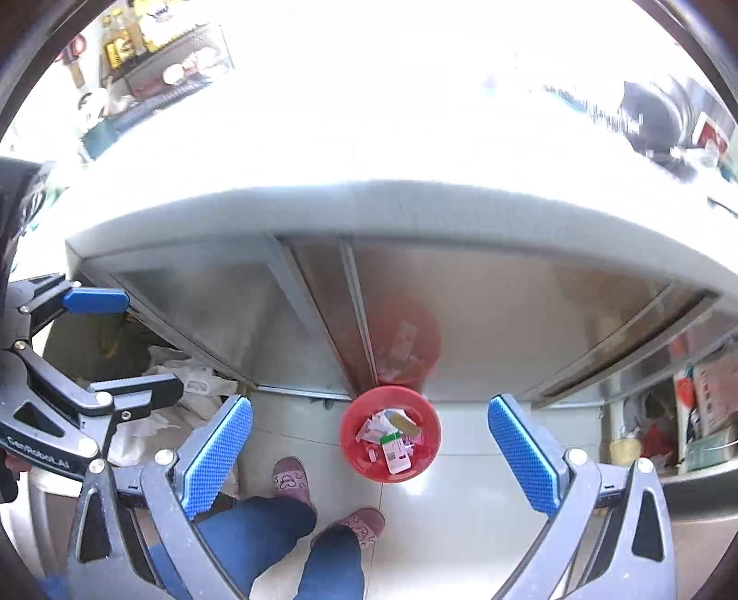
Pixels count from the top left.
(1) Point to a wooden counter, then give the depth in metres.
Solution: I don't see any wooden counter in this image.
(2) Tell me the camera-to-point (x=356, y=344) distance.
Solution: 0.398 meters
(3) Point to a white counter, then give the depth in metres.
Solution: (x=406, y=203), 0.140 meters
